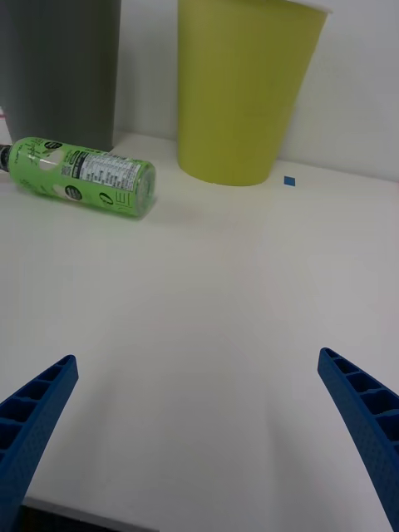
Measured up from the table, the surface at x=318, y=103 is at 10.7 cm.
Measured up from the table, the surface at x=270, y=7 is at 21.9 cm.
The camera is 19.8 cm above the table.
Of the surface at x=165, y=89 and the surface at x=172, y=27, the surface at x=165, y=89 is lower.
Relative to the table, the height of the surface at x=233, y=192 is 0.0 cm.
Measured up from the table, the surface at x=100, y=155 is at 6.3 cm.
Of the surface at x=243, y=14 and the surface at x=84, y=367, the surface at x=243, y=14 is higher.
